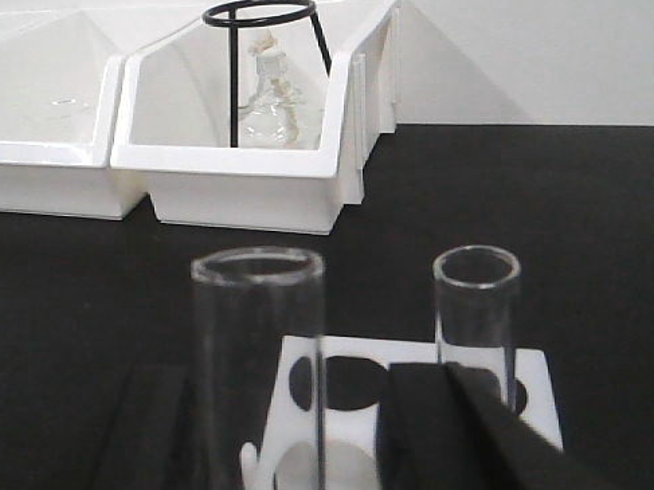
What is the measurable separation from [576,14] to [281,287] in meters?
0.514

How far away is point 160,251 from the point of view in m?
0.432

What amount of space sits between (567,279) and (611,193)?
0.118 m

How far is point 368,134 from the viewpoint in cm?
51.1

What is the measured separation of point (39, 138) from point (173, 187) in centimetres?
19.0

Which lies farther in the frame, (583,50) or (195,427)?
(583,50)

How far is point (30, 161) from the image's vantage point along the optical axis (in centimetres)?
44.3

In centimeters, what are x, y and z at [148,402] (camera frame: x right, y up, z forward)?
(-2.6, -2.3, 9.6)

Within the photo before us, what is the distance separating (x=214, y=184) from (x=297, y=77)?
4.61 inches

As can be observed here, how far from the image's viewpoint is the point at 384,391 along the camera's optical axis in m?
0.105

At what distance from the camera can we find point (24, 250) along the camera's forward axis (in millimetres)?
445

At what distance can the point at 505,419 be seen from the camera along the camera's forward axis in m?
0.092

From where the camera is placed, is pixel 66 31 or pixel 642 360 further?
pixel 66 31

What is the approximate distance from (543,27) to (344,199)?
0.235 m

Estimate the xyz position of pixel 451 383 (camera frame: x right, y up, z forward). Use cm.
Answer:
(1.9, -2.1, 10.3)

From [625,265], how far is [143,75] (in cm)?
32.1

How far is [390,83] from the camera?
0.558 m

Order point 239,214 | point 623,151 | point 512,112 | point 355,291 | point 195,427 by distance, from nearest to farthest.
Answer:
point 195,427 < point 355,291 < point 239,214 < point 623,151 < point 512,112

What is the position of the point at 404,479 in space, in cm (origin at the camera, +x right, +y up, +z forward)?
(1.0, -3.1, 8.8)

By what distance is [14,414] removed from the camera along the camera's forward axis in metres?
0.309

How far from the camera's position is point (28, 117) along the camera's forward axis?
548 millimetres

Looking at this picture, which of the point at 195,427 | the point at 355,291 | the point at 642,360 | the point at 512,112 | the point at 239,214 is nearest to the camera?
the point at 195,427
